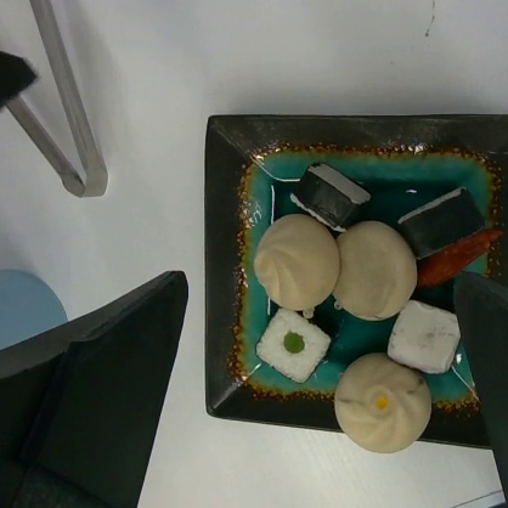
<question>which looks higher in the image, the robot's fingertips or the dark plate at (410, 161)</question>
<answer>The dark plate at (410, 161) is higher in the image.</answer>
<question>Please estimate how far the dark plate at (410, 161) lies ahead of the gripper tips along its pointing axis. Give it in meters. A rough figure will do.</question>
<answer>About 0.14 m along the axis.</answer>
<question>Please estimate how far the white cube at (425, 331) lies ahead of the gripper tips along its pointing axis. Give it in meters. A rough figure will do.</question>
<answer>About 0.05 m along the axis.</answer>
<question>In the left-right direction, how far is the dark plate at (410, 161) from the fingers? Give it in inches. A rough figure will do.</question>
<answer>About 2 in to the right.</answer>
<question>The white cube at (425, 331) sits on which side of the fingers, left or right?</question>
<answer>Right, as far as I can tell.</answer>
